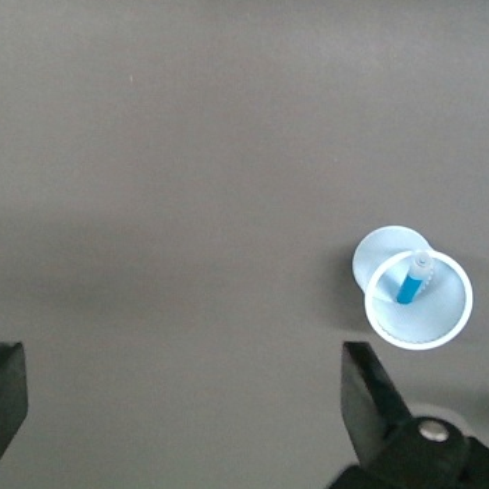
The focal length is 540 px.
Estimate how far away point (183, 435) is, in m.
0.599
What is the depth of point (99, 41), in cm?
54.2
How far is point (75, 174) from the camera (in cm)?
56.3
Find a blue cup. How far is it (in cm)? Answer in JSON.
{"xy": [447, 322], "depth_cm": 47.3}
